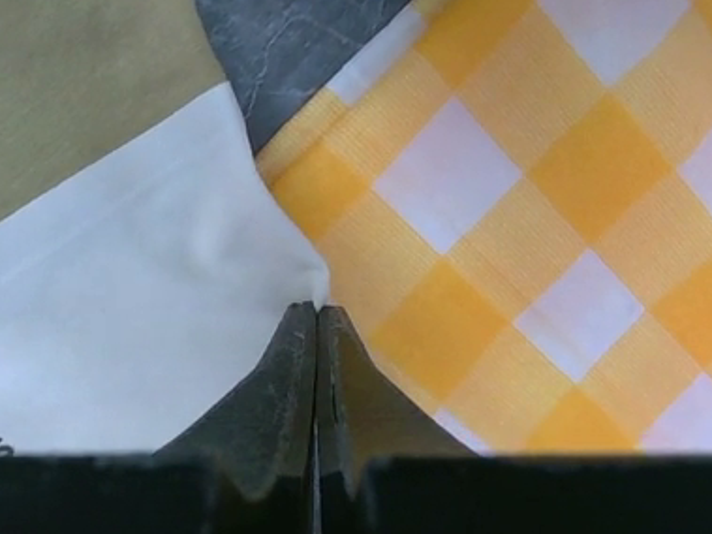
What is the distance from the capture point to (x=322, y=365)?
113 millimetres

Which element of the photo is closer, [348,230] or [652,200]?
[348,230]

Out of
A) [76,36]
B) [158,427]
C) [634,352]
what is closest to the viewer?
[76,36]

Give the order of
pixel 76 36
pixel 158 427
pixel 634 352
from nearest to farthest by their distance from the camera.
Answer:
pixel 76 36, pixel 158 427, pixel 634 352

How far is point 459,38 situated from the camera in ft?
0.481

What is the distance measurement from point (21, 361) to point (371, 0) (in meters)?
0.102

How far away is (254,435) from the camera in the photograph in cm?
8.6

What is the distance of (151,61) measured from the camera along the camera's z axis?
138 mm

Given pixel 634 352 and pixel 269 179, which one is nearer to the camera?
pixel 269 179

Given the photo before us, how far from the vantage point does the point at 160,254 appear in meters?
0.146

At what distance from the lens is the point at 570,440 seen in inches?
7.55

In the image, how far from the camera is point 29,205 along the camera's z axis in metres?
0.139

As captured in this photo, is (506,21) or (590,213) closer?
(506,21)

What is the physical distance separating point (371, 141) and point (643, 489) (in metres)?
0.118

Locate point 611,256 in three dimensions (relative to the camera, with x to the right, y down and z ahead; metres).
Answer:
(0.060, -0.003, 0.176)

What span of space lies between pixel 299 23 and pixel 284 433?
9.1 centimetres

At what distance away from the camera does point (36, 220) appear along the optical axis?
0.459 feet

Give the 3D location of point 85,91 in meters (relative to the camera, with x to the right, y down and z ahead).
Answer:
(-0.052, -0.034, 0.136)

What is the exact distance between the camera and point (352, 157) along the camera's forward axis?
146 millimetres

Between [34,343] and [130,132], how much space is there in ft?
0.153

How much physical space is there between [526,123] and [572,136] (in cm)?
1.2

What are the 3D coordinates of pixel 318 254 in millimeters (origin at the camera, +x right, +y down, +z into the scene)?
(-8, -3, 151)
